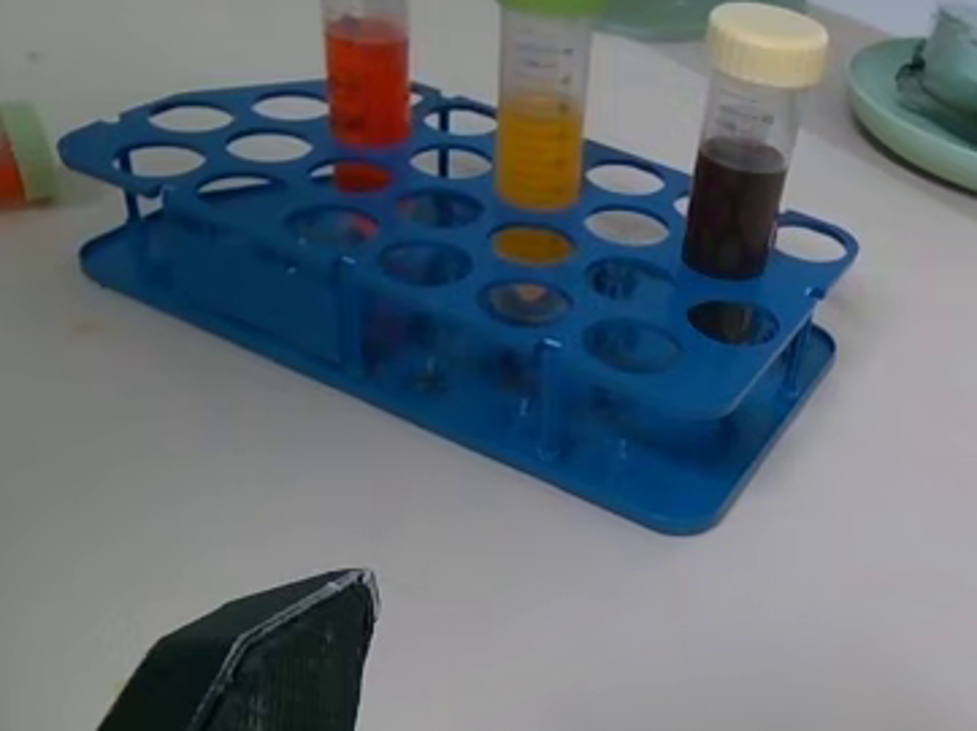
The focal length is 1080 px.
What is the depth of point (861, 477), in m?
0.336
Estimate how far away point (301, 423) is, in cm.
31.9
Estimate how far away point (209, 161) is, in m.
0.338
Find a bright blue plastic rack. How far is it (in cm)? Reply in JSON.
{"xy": [640, 380], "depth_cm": 27.9}
